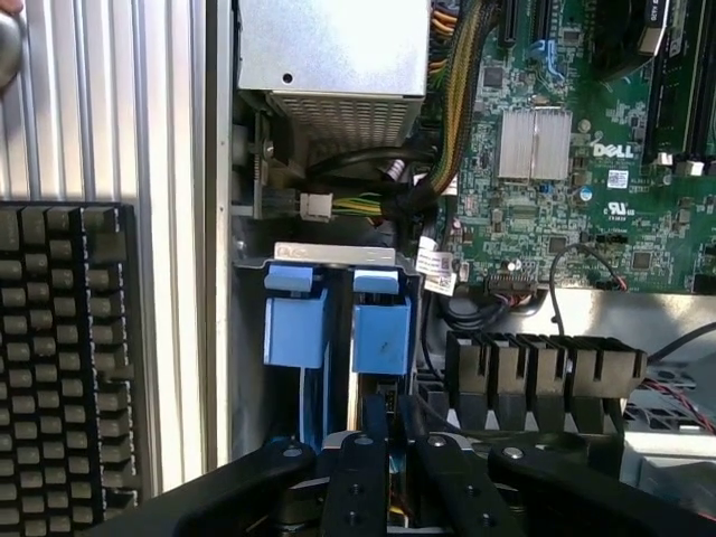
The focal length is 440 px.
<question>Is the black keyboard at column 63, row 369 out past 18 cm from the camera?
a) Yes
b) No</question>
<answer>a</answer>
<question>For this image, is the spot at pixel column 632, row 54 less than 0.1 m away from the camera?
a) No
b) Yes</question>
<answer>a</answer>
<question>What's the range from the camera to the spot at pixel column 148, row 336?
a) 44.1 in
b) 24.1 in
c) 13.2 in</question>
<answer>c</answer>
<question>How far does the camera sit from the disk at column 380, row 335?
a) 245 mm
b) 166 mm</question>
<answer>b</answer>
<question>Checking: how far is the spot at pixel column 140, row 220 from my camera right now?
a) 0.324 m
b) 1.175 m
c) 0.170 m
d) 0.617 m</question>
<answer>a</answer>
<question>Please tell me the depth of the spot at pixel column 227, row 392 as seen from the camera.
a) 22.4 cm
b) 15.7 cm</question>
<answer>b</answer>
